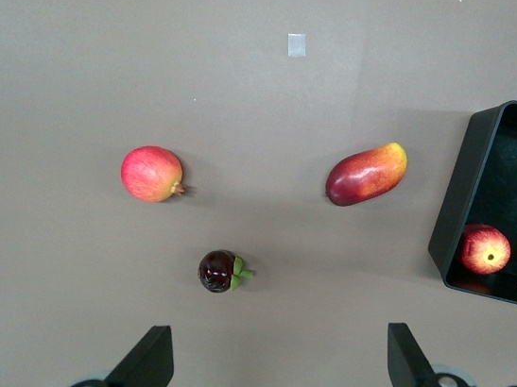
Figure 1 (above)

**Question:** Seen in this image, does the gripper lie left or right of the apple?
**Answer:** left

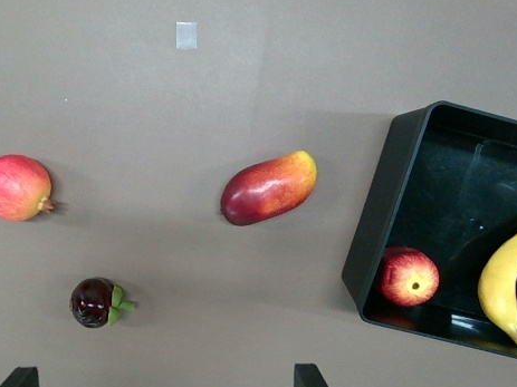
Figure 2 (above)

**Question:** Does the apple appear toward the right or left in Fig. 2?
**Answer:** right

